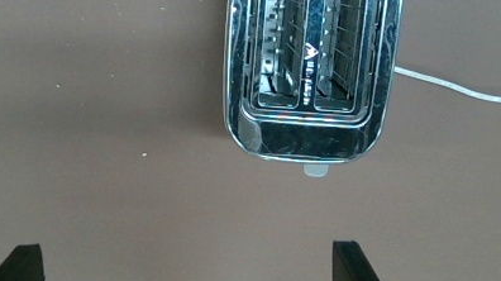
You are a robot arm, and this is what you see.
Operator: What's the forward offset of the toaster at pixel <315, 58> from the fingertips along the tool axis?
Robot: 29.1 cm
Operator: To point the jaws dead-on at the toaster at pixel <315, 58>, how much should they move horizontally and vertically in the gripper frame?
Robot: Right: 10.1 cm and up: 3.9 cm
